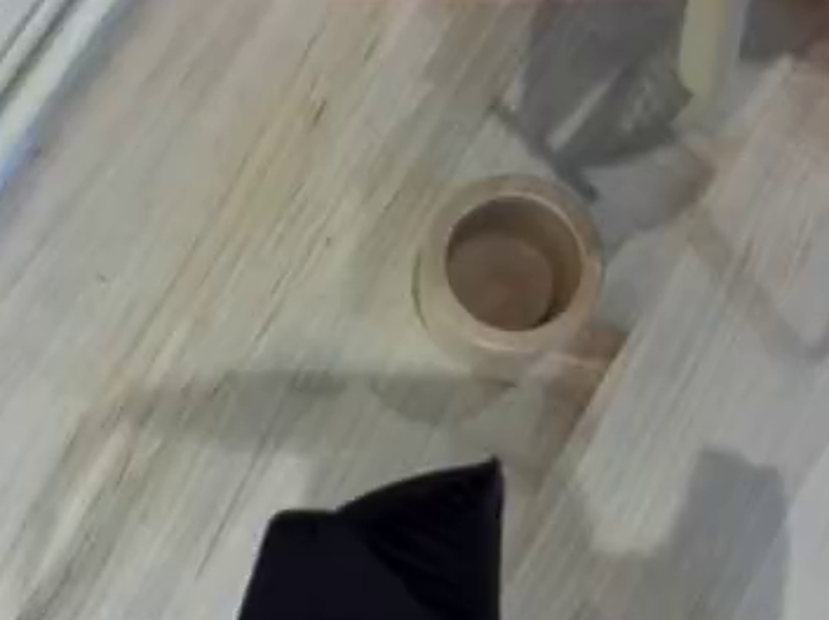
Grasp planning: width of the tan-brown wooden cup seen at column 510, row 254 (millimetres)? Around 58 millimetres
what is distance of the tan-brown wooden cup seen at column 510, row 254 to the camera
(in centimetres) Around 32.1 centimetres
